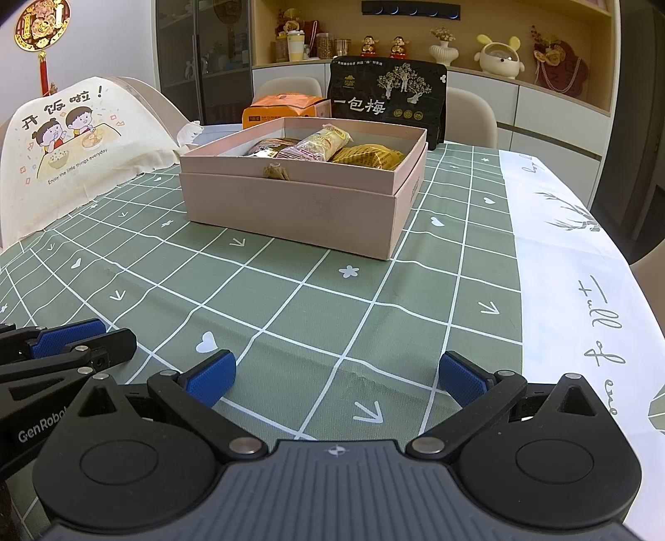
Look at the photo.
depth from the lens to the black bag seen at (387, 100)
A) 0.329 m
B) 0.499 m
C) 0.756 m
B)
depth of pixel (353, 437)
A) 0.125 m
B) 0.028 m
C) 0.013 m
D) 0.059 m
A)
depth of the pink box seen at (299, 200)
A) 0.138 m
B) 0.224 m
B)
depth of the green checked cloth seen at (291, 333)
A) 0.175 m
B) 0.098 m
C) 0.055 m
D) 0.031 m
A)
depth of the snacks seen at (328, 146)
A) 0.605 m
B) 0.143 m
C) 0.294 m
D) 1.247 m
C)
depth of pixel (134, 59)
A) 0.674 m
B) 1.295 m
B)
